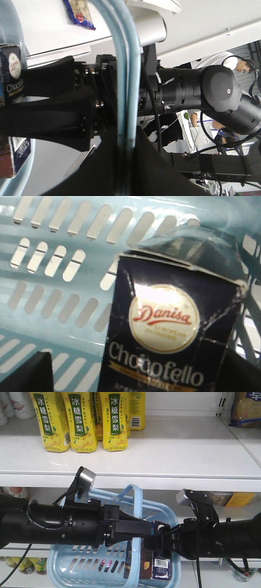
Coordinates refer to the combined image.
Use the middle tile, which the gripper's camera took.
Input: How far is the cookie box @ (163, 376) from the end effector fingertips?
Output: 0.9 in, roughly.
